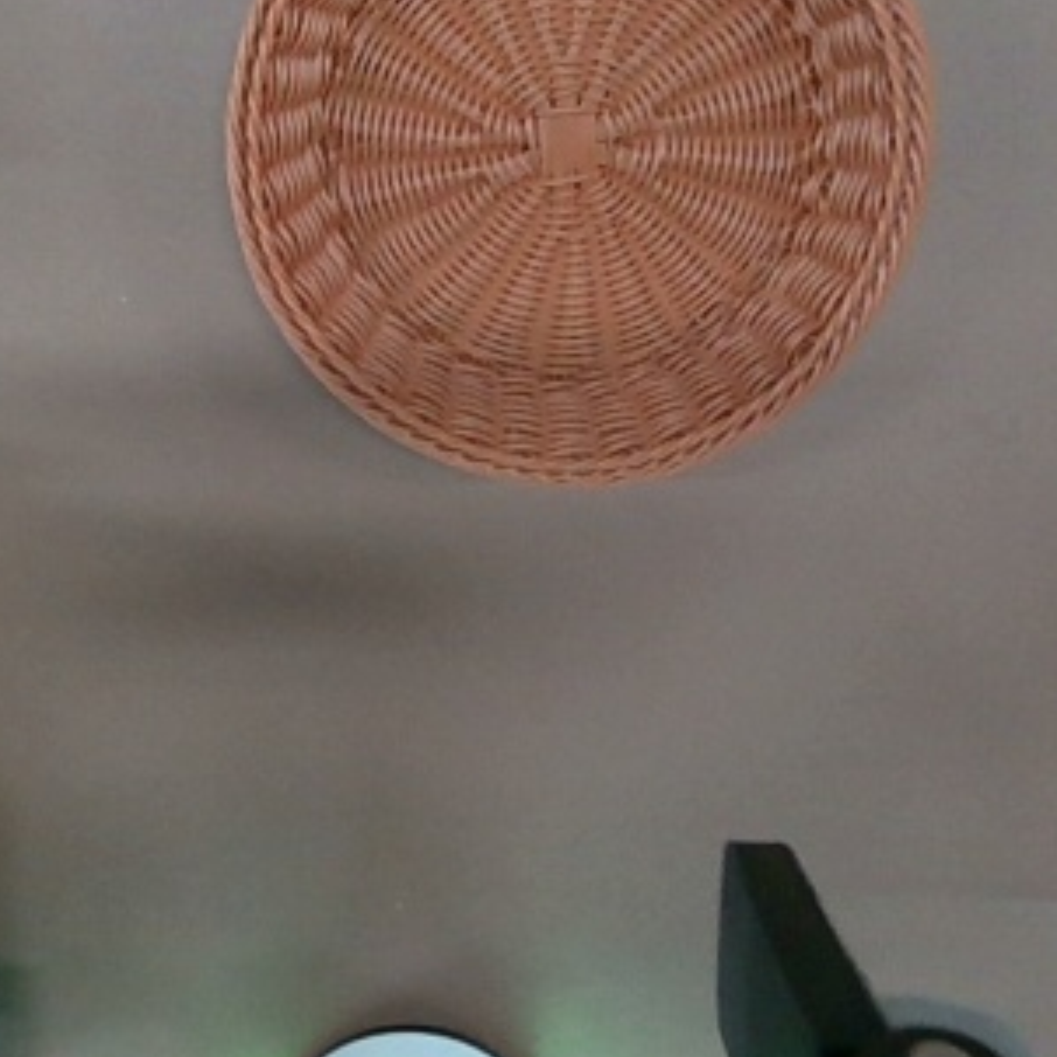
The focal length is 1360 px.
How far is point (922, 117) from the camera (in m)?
0.551
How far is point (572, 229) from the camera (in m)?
0.613
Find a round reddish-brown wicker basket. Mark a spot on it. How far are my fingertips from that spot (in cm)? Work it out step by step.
Where the fingertips would meet: pixel (332, 862), depth ≈ 16.3 cm
Round reddish-brown wicker basket: pixel (582, 92), depth ≈ 59.7 cm
Forward = object depth − fingertip depth = 59.7 − 16.3 = 43.4 cm
Right of the fingertips ≈ 7.8 cm
Down from the fingertips ≈ -20.0 cm
Distance = √(forward² + right² + down²) = √(43.4² + 7.8² + (-20.0)²) = 48.4 cm
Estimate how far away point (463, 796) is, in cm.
71.0
